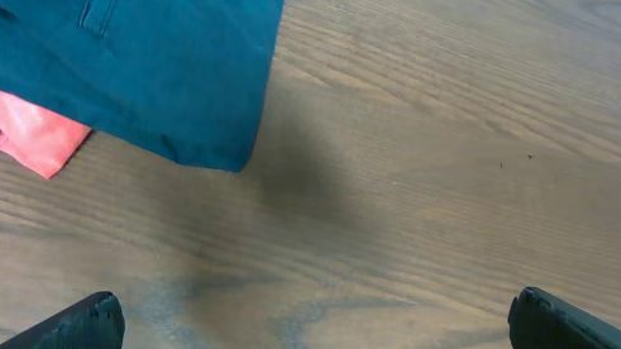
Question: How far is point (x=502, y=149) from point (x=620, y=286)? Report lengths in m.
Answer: It comes to 0.160 m.

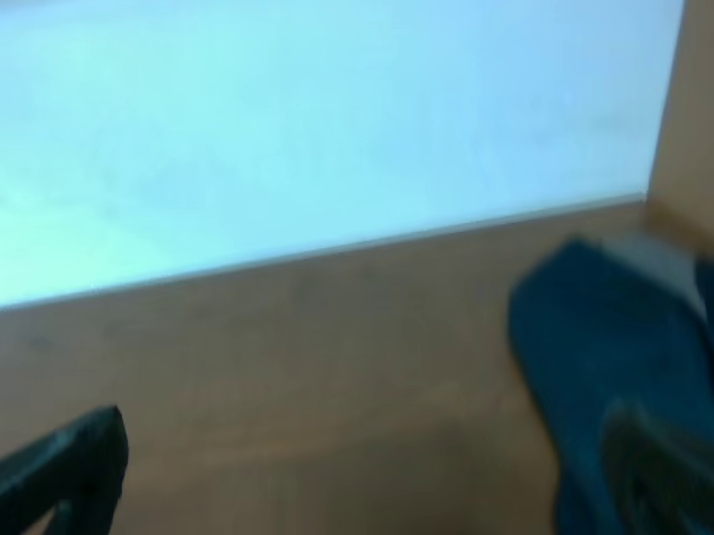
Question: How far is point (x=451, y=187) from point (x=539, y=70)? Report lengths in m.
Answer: It comes to 0.191 m.

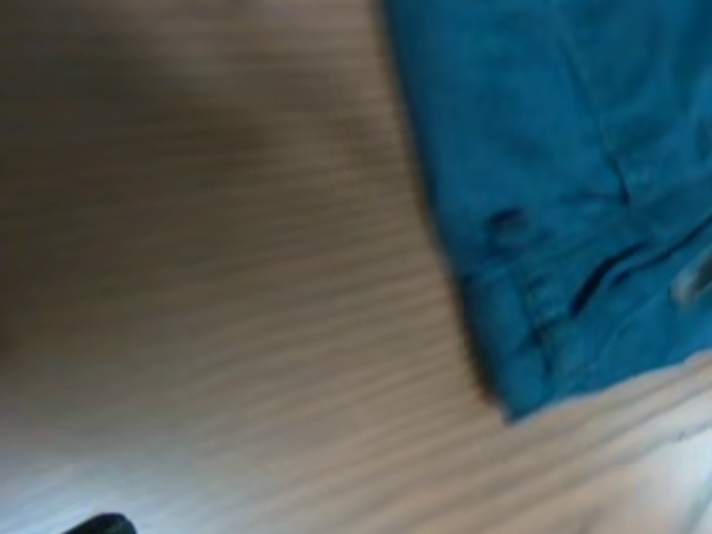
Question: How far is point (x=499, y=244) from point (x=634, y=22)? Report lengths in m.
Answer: It comes to 0.095 m.

